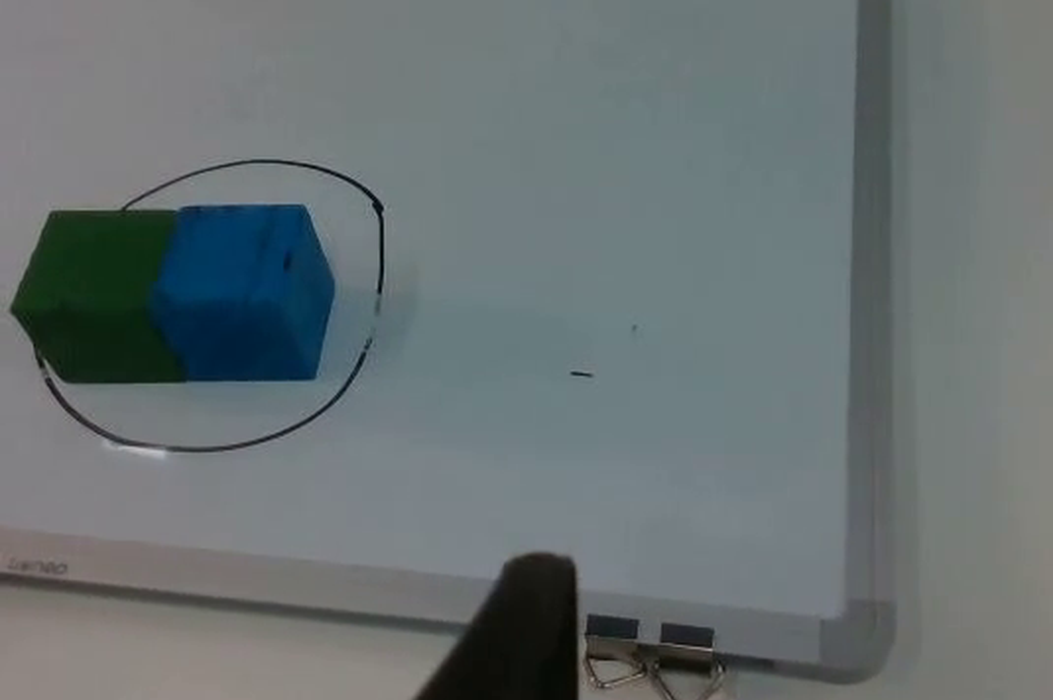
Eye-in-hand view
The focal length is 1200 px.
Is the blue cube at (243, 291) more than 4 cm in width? Yep.
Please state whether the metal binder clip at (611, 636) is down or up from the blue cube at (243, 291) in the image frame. down
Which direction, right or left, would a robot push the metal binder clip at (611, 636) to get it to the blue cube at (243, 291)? left
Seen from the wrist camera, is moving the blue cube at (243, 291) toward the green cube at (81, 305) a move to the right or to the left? left
